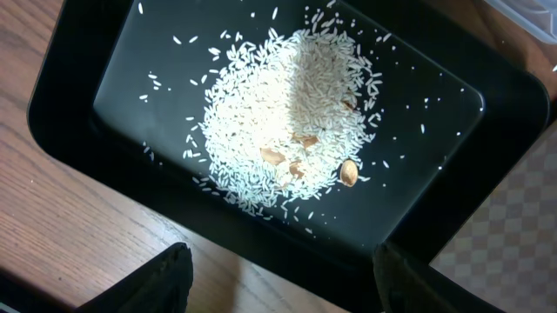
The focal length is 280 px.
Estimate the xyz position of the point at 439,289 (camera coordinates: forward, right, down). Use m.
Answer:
(0.062, 0.035, 0.029)

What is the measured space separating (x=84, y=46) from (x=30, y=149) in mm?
107

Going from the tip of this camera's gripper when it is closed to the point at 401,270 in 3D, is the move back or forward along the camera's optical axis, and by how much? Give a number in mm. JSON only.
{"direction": "back", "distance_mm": 20}

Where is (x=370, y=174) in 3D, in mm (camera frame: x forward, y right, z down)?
(213, 67, 13)

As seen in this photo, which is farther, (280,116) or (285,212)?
(285,212)

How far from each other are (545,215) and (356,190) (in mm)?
149

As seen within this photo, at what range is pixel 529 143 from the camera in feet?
0.538

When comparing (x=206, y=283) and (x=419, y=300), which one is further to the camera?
(x=206, y=283)

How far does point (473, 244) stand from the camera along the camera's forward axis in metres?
0.226

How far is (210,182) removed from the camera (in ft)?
0.715

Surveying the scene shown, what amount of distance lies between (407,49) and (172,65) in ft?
0.528

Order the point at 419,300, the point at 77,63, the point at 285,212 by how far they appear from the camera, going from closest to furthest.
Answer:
the point at 419,300, the point at 77,63, the point at 285,212

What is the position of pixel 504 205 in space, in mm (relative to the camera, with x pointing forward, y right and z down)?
(217, 173, 38)

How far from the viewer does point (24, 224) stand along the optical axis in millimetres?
238

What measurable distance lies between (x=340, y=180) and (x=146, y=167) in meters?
0.147

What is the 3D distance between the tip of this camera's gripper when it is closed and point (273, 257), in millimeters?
114

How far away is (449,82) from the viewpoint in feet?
0.636

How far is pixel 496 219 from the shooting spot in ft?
0.722

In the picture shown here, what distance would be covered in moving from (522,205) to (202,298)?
0.275 m

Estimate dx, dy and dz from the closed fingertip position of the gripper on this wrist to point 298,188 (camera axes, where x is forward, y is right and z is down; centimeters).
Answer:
(12.1, 1.4, -1.0)

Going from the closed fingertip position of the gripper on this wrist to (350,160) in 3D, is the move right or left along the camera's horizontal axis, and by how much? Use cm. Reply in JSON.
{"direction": "right", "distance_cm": 5.2}

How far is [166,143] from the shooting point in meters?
0.211

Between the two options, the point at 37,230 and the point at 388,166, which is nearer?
the point at 388,166

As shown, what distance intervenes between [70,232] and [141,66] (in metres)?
0.158

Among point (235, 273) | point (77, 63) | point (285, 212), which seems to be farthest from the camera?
point (235, 273)

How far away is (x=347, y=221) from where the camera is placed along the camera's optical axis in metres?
0.224

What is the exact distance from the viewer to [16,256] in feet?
0.810
